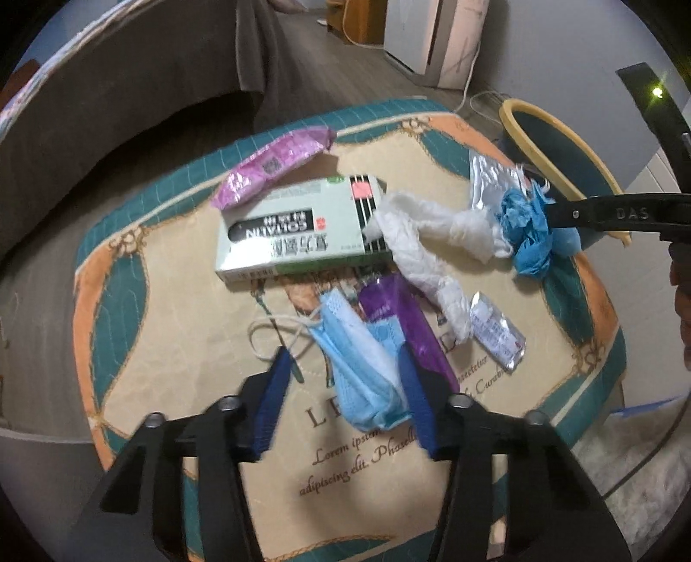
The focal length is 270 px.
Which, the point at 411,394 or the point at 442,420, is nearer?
the point at 442,420

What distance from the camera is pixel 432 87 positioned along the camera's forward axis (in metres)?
0.768

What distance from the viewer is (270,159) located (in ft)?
0.623

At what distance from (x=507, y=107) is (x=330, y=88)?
2.261 ft

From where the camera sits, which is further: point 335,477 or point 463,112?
point 463,112

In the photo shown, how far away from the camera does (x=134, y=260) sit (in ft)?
0.606

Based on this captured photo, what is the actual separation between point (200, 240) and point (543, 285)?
0.292 meters

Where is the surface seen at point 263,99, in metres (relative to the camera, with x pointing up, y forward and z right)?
(0.443, 0.497, -0.197)

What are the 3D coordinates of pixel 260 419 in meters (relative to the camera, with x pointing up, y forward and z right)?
(-0.042, 0.072, -0.027)

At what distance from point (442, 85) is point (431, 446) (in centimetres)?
113.1

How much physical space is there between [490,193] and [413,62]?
0.931m

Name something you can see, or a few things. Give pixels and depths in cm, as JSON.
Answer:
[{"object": "crumpled face mask", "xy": [359, 368], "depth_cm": 13.3}, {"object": "rug", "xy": [130, 276], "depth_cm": 17.9}]

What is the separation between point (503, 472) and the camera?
12.7 centimetres

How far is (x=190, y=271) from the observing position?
0.185 m

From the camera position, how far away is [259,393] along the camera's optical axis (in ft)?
0.269

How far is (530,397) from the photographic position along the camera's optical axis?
0.487ft

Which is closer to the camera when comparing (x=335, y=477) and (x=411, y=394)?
(x=411, y=394)

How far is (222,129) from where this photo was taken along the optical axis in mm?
610
